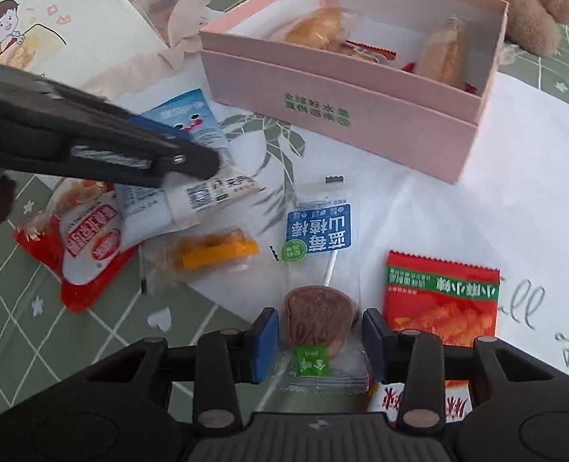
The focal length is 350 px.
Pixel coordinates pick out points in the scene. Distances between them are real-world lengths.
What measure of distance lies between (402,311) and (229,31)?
232 millimetres

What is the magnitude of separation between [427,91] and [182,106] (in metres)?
0.180

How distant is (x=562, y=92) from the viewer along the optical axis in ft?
0.770

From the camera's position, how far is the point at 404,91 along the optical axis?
0.168 metres

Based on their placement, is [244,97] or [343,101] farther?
[244,97]

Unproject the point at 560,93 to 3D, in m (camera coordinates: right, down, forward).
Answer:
(0.260, -0.135, 0.234)

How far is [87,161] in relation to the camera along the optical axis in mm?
117

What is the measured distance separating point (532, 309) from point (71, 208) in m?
0.290

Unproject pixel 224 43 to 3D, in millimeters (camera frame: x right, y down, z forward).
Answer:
(-43, -128, 211)

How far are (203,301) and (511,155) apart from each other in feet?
0.734

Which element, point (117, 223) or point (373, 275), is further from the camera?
point (117, 223)

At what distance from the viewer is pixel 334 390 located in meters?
0.149

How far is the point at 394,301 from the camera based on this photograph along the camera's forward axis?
0.158m

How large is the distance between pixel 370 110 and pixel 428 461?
18.4 cm

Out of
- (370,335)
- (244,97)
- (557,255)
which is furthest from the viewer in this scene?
(244,97)

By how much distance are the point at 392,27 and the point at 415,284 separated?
0.276m

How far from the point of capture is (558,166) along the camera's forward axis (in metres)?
0.193

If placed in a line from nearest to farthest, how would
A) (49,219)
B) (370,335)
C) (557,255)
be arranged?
(370,335) → (557,255) → (49,219)

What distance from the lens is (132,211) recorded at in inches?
7.46

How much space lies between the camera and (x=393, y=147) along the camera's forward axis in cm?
20.3

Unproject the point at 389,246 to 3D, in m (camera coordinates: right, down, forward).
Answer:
(0.057, 0.008, 0.182)

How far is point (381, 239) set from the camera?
7.27 inches
